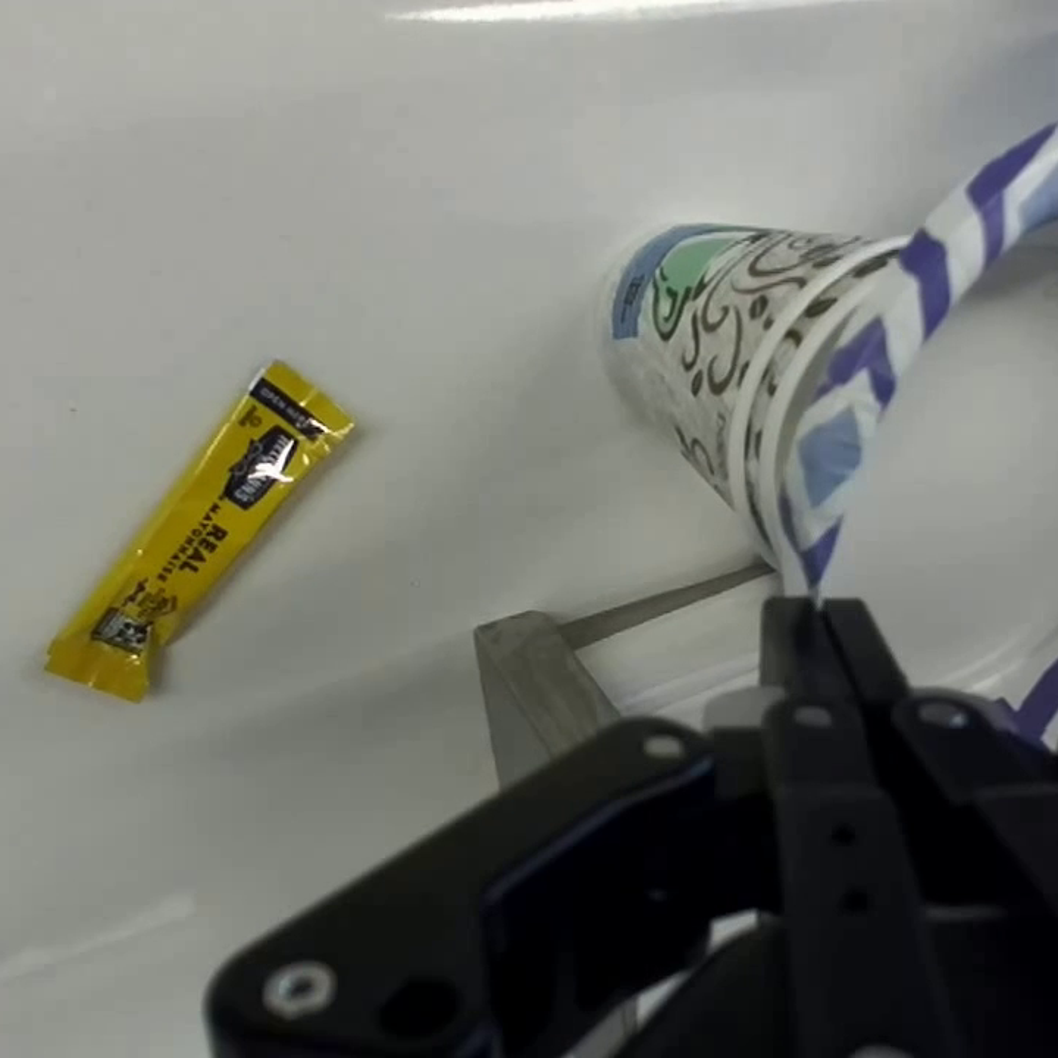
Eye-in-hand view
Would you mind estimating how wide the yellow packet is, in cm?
2.7 centimetres
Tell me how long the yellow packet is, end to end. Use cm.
10.9 centimetres
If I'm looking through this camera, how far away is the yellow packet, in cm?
30.8 centimetres
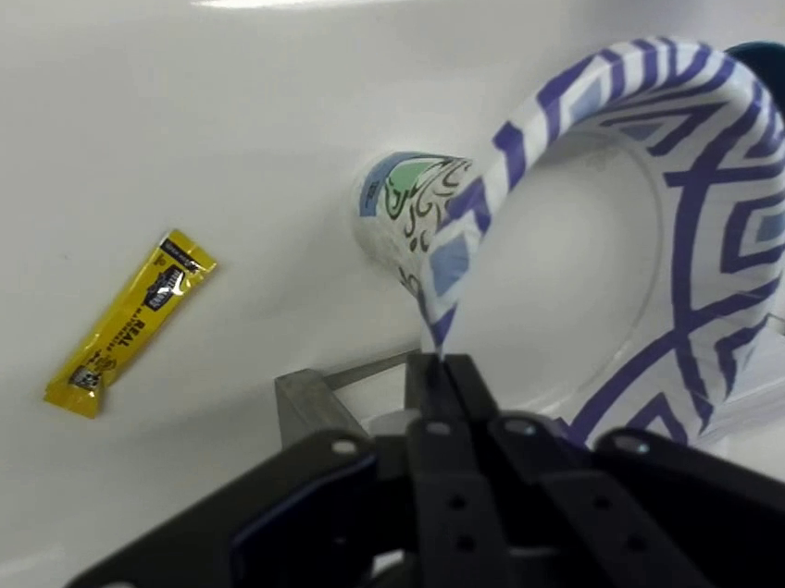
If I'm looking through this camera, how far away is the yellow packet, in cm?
34.7 centimetres
